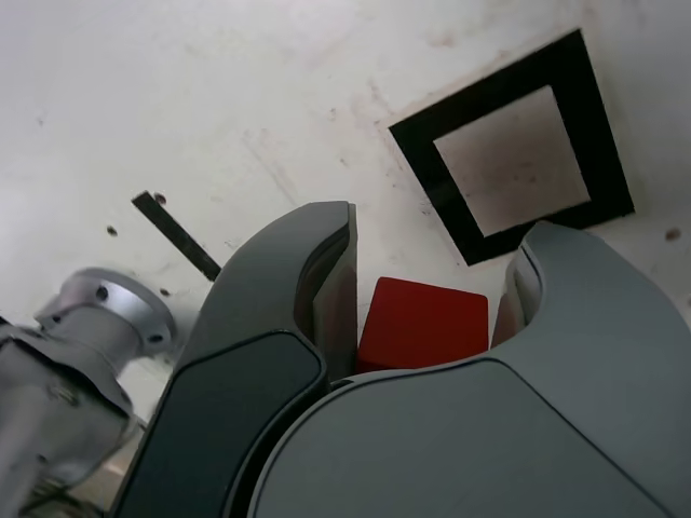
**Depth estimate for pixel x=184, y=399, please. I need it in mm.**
I'd say 67 mm.

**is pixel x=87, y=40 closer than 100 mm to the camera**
No.

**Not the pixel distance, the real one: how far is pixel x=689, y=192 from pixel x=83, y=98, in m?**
Around 0.34 m.

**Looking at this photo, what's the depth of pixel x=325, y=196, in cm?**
Pixel x=325, y=196 sits about 26 cm away.

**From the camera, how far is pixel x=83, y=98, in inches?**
I'd estimate 10 in.

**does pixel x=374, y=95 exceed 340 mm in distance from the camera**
No.

